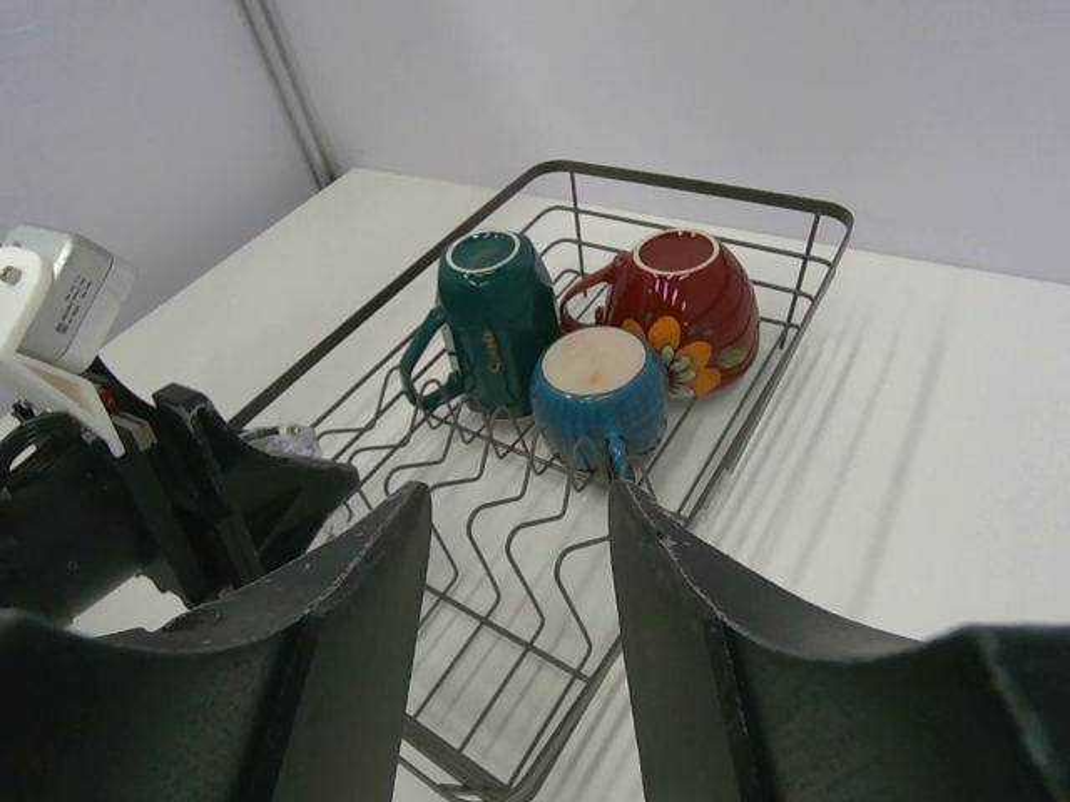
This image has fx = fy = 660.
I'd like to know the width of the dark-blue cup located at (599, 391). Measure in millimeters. 82 mm
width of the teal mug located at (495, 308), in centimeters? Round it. 8 cm
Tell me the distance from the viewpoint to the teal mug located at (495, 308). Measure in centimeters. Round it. 40 cm
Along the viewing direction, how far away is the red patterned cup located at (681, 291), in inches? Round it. 16 in
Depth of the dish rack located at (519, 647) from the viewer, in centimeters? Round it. 37 cm
